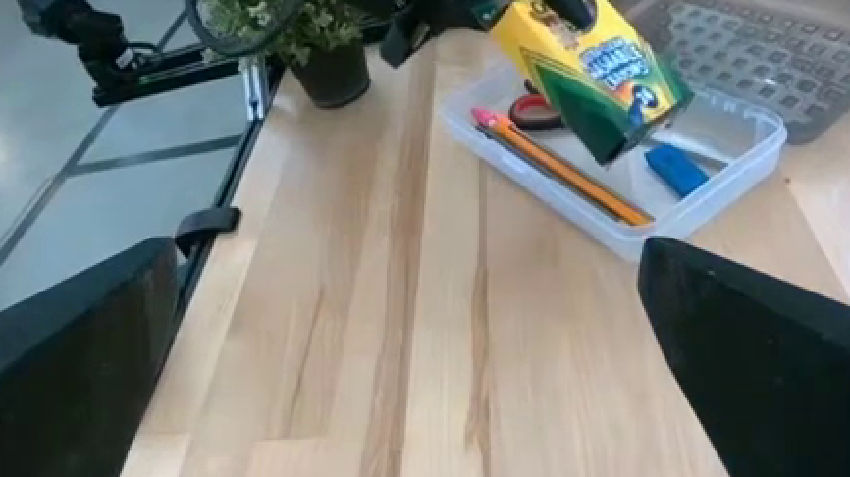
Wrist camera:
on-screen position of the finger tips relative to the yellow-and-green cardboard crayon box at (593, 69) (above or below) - below
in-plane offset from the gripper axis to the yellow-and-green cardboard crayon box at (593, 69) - 12.3 cm to the right, 2.3 cm down
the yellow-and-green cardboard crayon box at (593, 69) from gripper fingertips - 27.2 cm
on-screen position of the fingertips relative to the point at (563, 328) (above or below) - above
